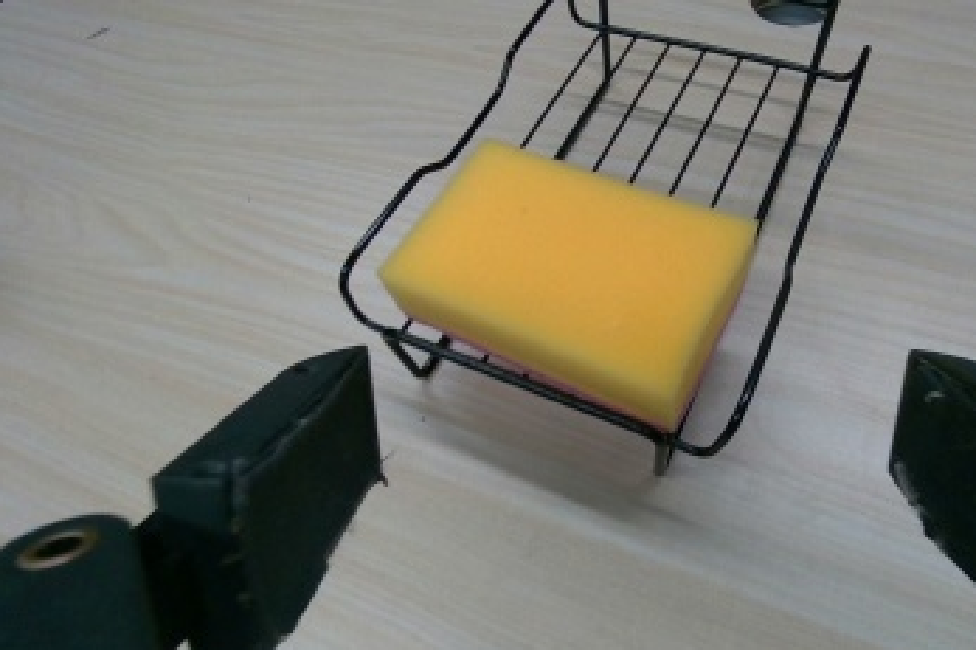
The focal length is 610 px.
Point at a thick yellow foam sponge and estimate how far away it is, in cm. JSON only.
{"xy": [572, 271], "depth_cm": 19.6}
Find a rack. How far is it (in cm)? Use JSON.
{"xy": [668, 88], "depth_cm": 33.2}
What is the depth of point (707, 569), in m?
0.21
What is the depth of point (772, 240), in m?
0.28
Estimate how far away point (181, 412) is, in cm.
26.4
